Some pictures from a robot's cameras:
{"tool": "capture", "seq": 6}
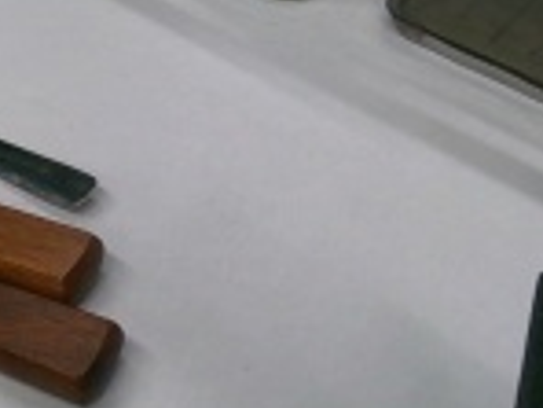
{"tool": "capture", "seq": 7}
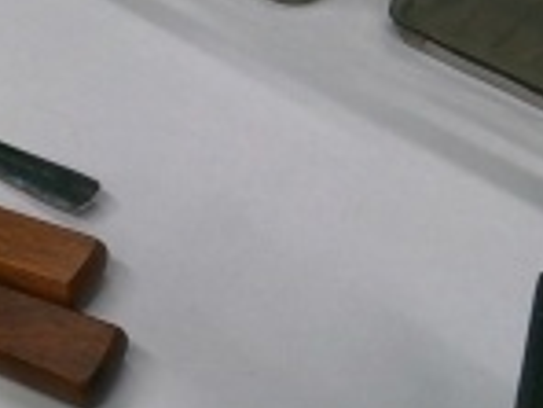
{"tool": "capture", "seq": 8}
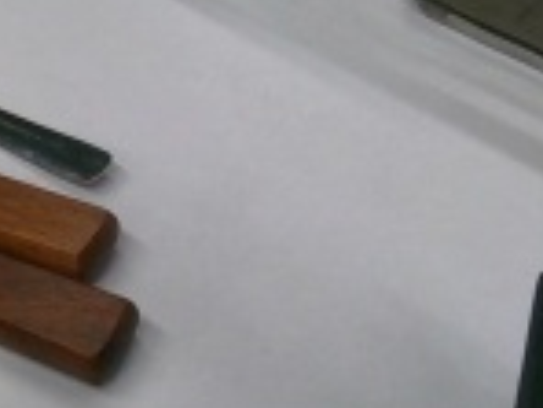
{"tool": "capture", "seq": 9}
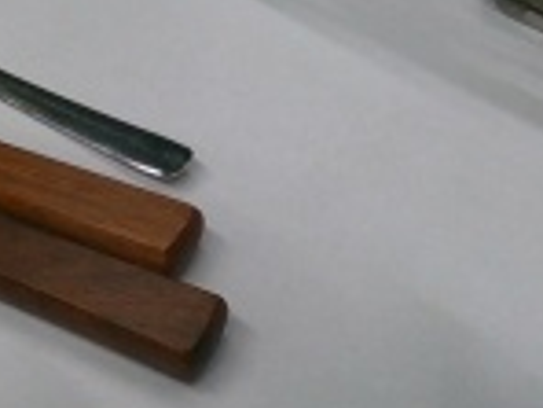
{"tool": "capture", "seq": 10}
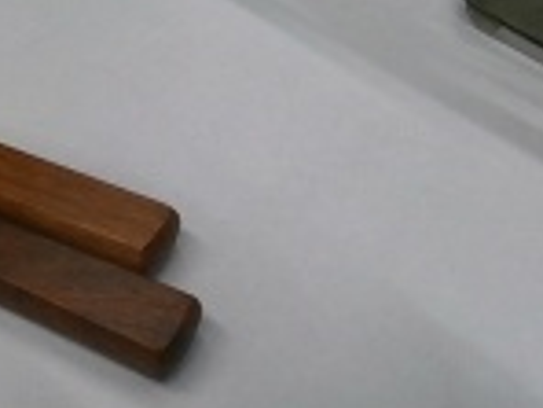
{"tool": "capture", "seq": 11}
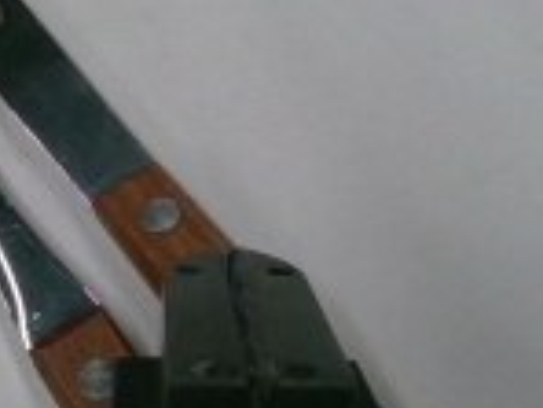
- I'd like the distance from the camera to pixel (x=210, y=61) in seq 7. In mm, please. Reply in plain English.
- About 213 millimeters.
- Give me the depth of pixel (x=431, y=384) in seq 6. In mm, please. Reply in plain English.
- Estimated at 151 millimeters.
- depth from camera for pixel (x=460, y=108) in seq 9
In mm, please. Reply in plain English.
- The camera is 193 millimeters from pixel (x=460, y=108) in seq 9.
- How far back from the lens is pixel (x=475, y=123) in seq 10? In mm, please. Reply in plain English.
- It's about 197 millimeters away.
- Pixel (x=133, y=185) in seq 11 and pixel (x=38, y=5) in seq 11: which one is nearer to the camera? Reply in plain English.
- Looks like pixel (x=133, y=185) in seq 11.
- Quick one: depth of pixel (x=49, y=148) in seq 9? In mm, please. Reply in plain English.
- I'd say 177 millimeters.
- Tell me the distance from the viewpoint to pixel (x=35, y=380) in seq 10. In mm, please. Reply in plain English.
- Its depth is about 139 millimeters.
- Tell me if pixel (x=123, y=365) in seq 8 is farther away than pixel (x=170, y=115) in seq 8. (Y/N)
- N.
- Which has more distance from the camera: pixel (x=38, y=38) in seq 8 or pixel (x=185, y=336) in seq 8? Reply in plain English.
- Pixel (x=38, y=38) in seq 8 is farther.
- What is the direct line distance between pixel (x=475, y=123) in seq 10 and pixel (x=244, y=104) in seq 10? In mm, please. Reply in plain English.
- Just about 54 millimeters.
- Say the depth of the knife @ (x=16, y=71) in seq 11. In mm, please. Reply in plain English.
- 140 millimeters from the camera.
